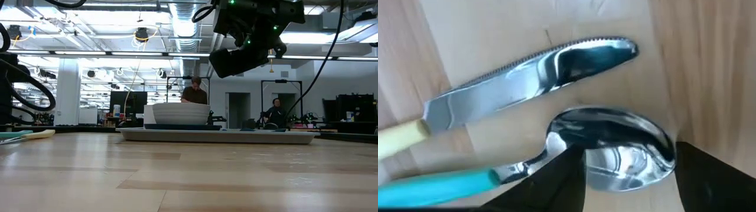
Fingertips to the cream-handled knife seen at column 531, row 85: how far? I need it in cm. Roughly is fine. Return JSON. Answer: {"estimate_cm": 5}
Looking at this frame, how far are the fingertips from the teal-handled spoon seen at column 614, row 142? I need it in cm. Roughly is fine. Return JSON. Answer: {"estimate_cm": 1}
